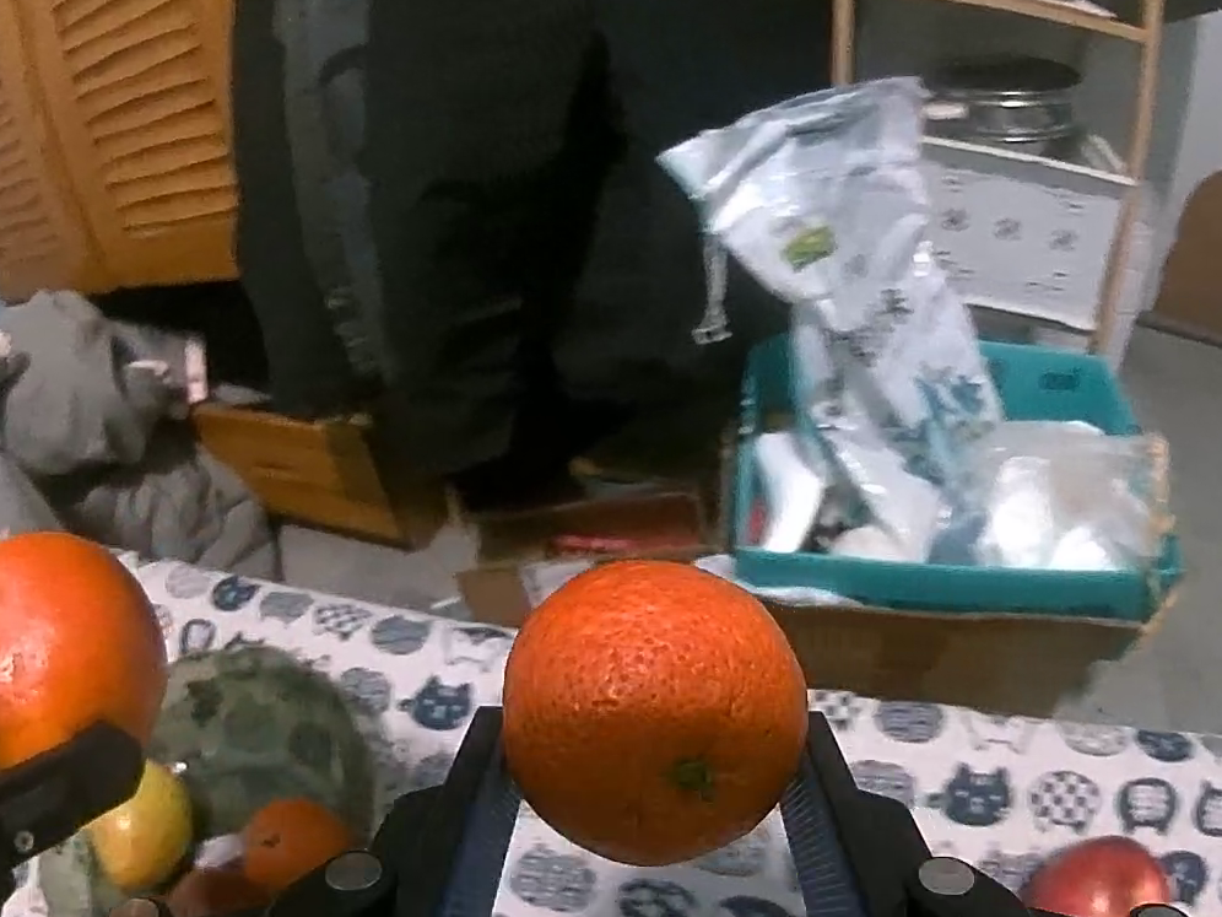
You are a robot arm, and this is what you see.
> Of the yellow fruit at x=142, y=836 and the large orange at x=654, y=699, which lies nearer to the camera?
In this photo, of the yellow fruit at x=142, y=836 and the large orange at x=654, y=699, the one closer to the camera is the large orange.
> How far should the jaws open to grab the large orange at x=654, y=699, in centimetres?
The real-world width of the large orange at x=654, y=699 is close to 4.2 cm.
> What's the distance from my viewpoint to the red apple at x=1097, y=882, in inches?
In this image, the depth of the red apple at x=1097, y=882 is roughly 10.8 in.
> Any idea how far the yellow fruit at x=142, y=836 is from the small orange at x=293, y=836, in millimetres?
distance from the yellow fruit at x=142, y=836 to the small orange at x=293, y=836 is roughly 111 mm
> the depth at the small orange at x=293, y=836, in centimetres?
From the lens, the small orange at x=293, y=836 is about 32.5 cm away.
